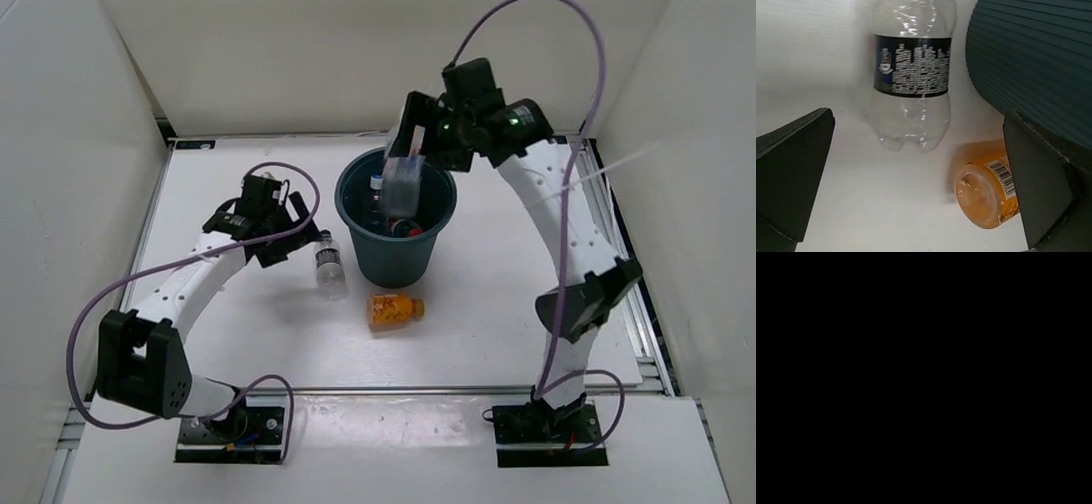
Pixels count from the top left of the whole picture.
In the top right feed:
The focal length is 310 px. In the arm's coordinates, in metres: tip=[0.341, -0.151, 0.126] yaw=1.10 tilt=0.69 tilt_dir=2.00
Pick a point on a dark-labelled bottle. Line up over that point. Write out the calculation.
Dark-labelled bottle: pixel (914, 66)
Going straight down, the gripper lands at: (856, 57)
Offset right in the image: about 0.023 m
Offset up in the image: about 0.005 m, ignoring height (the point only appears below the landing spot because of the viewpoint)
Image right, in the arm's axes = (cos(yaw), sin(yaw)) = (cos(1.10), sin(1.10)) = (0.454, 0.891)
Image up, in the arm's axes = (-sin(yaw), cos(yaw)) = (-0.891, 0.454)
Move = offset right * image right + offset up * image up = 0.023 * (0.454, 0.891) + 0.005 * (-0.891, 0.454) = (0.006, 0.023) m
Target = tip + move = (0.341, -0.151) + (0.006, 0.023) = (0.347, -0.128) m
Distance to move = sqrt(0.006^2 + 0.023^2) = 0.024 m
Lined up to begin with (within 0.02 m)? 0.024 >= 0.02, so no
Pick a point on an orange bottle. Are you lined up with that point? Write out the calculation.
Orange bottle: pixel (988, 185)
Going straight down, the gripper lands at: (856, 57)
Offset right in the image: about 0.100 m
Offset up in the image: about -0.123 m
Image right, in the arm's axes = (cos(yaw), sin(yaw)) = (cos(1.10), sin(1.10)) = (0.454, 0.891)
Image up, in the arm's axes = (-sin(yaw), cos(yaw)) = (-0.891, 0.454)
Move = offset right * image right + offset up * image up = 0.100 * (0.454, 0.891) + (-0.123) * (-0.891, 0.454) = (0.155, 0.033) m
Target = tip + move = (0.341, -0.151) + (0.155, 0.033) = (0.496, -0.118) m
Distance to move = sqrt(0.155^2 + 0.033^2) = 0.158 m
Lined up (within 0.02 m)? 0.158 >= 0.02, so no
